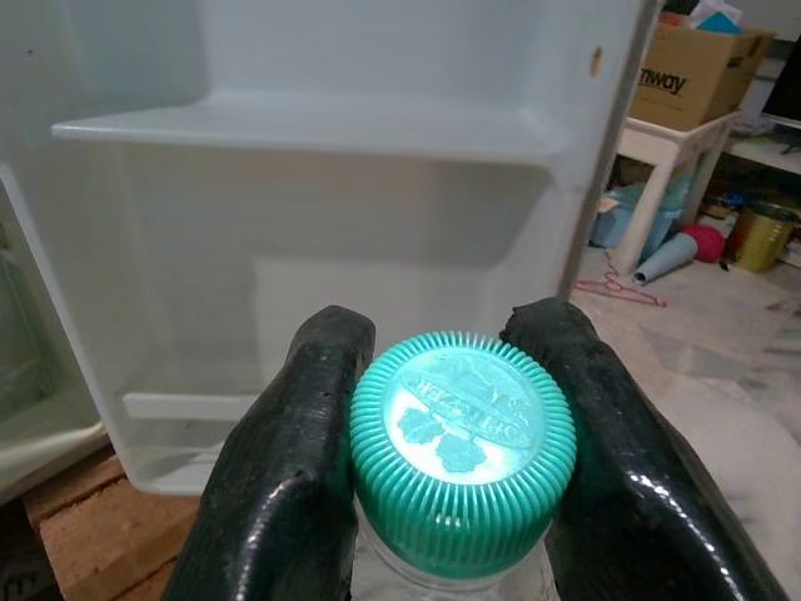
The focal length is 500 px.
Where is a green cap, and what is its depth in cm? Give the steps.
Pixel: (463, 435)
Endpoints: (463, 334), (463, 577)
Apparent size = 577 - 334 = 243 px
Physical size ≈ 3.3 cm
Depth = focal length · physical size / apparent size = 500 · 3.3 / 243 = 6.8 cm
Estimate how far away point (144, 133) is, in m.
0.297
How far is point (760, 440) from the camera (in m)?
0.981
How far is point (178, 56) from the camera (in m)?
0.328
